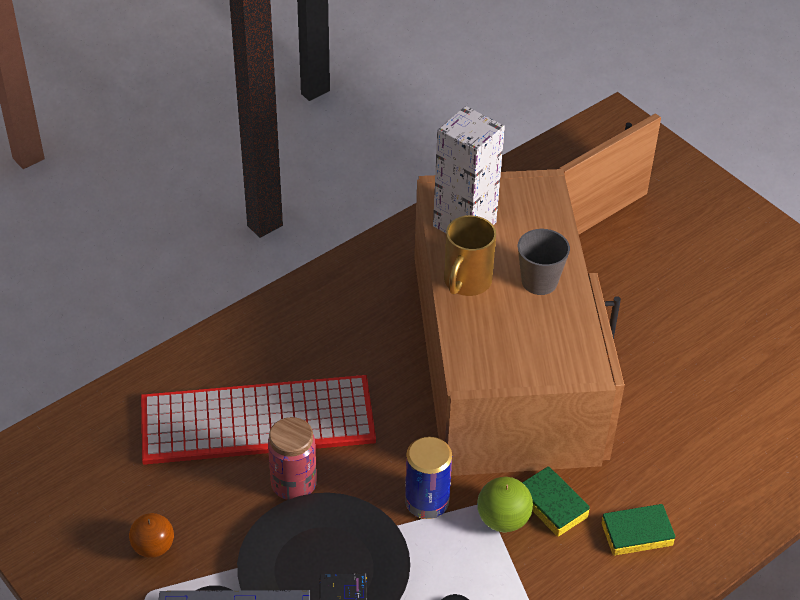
the jar @ (292, 458) depth estimate (m) ... 2.23
sensor-to-keyboard @ (252, 418) distance (m) ... 2.39
the cup @ (542, 260) camera range (m) ... 2.37
depth at the point at (674, 534) (m) ... 2.25
Euclidean the cup @ (542, 260)–the point at (789, 375) (m) ... 0.46
depth of the mug @ (469, 255) (m) ... 2.28
measured distance the keyboard @ (252, 418) to the mug @ (469, 255) (m) ... 0.43
